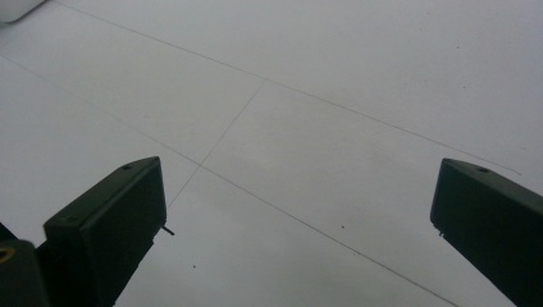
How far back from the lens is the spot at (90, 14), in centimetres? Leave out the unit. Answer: 32.3
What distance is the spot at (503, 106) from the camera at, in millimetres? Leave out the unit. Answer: 199
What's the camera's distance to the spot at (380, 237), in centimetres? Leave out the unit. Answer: 16.8
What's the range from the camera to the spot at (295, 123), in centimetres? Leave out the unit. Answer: 21.5
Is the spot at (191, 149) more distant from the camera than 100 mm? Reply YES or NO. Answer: YES
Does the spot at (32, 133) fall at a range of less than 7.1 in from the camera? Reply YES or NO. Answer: NO
